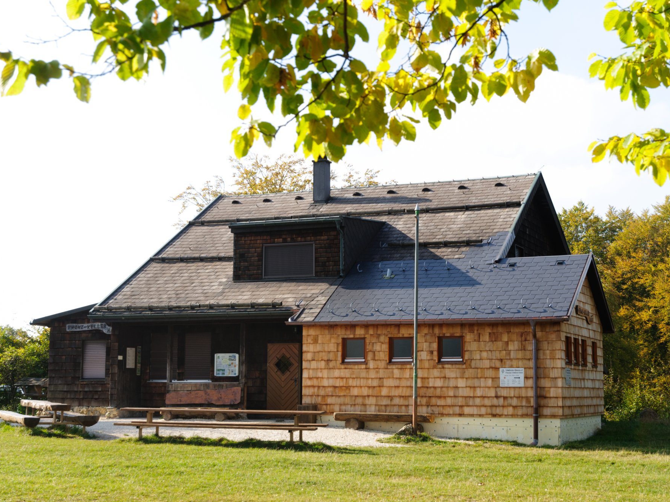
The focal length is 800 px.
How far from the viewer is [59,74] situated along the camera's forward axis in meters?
4.53

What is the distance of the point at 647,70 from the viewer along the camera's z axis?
5.89m

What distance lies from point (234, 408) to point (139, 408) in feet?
18.5

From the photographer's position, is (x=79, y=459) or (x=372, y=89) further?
(x=79, y=459)

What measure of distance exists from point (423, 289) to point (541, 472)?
26.6ft

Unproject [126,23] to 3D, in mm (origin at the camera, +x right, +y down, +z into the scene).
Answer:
(-1183, -1294, 4566)

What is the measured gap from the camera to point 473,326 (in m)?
18.5

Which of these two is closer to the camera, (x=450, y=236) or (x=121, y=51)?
(x=121, y=51)

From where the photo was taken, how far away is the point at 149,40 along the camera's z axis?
4340 millimetres

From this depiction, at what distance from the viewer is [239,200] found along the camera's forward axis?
29556mm

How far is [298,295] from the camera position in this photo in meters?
21.7

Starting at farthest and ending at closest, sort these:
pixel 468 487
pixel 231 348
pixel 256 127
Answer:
pixel 231 348
pixel 468 487
pixel 256 127

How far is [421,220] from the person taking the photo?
80.0 ft

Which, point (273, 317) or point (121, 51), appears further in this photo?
point (273, 317)

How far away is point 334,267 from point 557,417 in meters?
7.64

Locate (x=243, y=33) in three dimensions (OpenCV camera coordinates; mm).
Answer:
(-554, -1323, 4859)

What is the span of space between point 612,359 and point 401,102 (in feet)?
93.9

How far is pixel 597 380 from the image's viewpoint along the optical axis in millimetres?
21867

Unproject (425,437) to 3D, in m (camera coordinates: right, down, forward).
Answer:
(1.93, 4.00, 17.03)

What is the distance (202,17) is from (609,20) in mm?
3009

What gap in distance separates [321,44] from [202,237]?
22102 mm

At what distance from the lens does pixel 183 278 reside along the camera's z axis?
24326 millimetres

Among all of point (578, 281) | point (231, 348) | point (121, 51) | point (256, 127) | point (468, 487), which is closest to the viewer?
point (121, 51)
